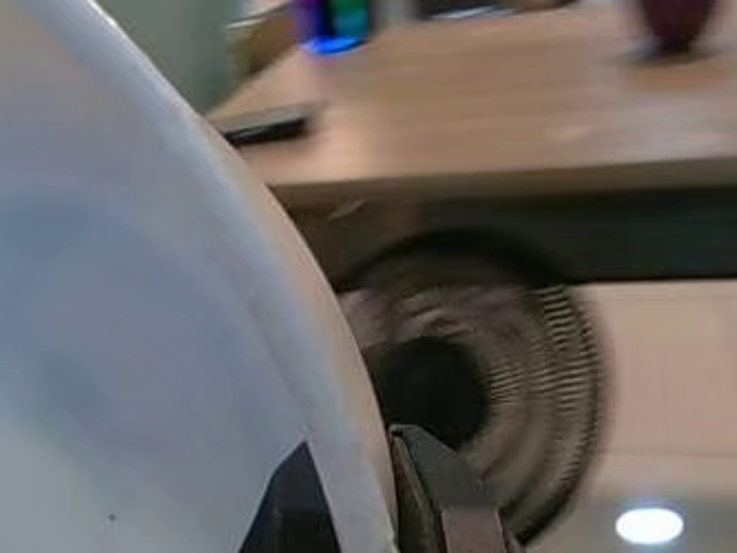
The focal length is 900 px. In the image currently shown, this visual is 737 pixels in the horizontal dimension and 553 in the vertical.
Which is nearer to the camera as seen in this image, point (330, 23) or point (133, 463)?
point (133, 463)

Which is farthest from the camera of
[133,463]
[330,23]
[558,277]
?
[330,23]

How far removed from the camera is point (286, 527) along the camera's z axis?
0.238 feet

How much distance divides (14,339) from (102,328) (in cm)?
2.0

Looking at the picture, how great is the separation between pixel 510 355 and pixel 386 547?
2.507ft

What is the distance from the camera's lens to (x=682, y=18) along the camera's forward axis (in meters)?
0.88

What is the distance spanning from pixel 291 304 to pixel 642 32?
90.6 cm

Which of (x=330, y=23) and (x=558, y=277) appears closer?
(x=558, y=277)

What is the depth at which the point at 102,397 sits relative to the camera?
134mm

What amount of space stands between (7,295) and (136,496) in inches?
1.48

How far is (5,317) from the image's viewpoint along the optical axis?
0.451ft

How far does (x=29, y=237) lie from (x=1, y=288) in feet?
0.04

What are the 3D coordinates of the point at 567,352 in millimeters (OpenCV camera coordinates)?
(177, 70, 825)

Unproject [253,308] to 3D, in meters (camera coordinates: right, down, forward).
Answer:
(-0.008, 0.002, 0.066)

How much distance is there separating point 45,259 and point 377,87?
2.680ft

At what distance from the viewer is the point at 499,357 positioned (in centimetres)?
82.0

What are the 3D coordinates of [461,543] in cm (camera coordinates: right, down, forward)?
(0.8, 2.3, 7.6)

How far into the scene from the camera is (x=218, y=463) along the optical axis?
12.3cm

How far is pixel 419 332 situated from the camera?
816 millimetres

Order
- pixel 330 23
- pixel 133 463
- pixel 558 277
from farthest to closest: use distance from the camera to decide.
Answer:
pixel 330 23
pixel 558 277
pixel 133 463

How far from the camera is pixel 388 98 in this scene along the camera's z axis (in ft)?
2.87

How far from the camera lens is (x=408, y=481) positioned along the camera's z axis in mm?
80
